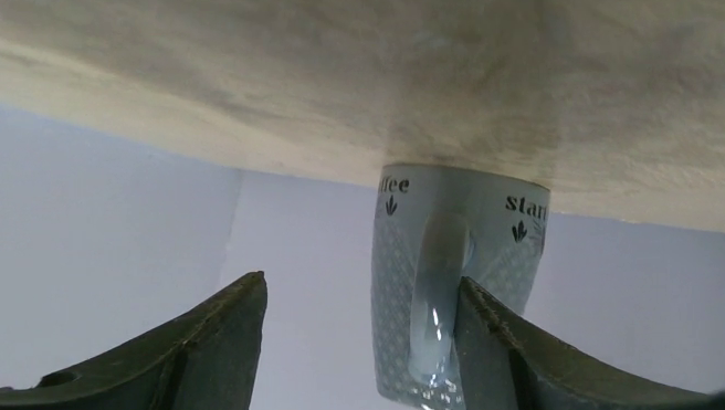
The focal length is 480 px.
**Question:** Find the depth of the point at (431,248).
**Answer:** About 145 mm.

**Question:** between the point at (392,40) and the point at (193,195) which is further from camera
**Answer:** The point at (193,195).

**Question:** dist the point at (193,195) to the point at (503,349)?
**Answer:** About 324 mm.

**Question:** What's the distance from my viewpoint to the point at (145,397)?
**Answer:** About 71 mm.

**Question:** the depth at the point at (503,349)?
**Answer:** About 86 mm.

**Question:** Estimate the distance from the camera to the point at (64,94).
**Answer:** About 151 mm.

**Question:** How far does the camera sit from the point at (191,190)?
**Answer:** About 365 mm.

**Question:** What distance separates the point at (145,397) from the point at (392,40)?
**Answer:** About 62 mm.

